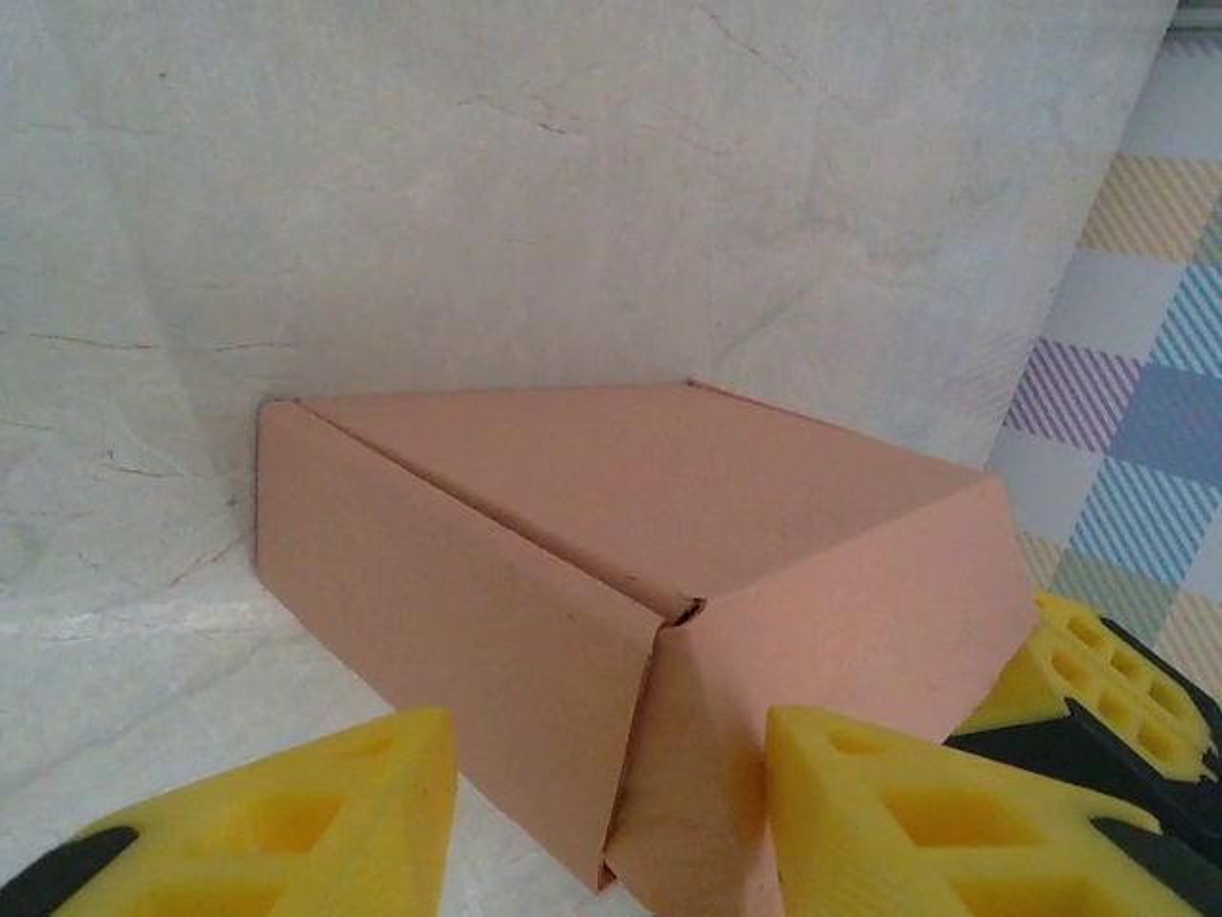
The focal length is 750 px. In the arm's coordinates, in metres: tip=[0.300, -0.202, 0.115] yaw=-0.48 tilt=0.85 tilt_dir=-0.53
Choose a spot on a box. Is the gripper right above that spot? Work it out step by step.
Box: at (631, 516)
Spot straight below the gripper: (592, 735)
Error right in the image: about 0.027 m
Error up in the image: about 0.013 m
Image right, in the arm's axes = (cos(yaw), sin(yaw)) = (cos(-0.48), sin(-0.48)) = (0.887, -0.462)
Image up, in the arm's axes = (-sin(yaw), cos(yaw)) = (0.462, 0.887)
Move = error right * image right + error up * image up = 0.027 * (0.887, -0.462) + 0.013 * (0.462, 0.887) = (0.030, -0.001) m
New position = tip + move = (0.300, -0.202) + (0.030, -0.001) = (0.330, -0.203) m
Distance to move = sqrt(0.030^2 + (-0.001)^2) = 0.030 m
Lined up (within 0.02 m)? 0.030 >= 0.02, so no
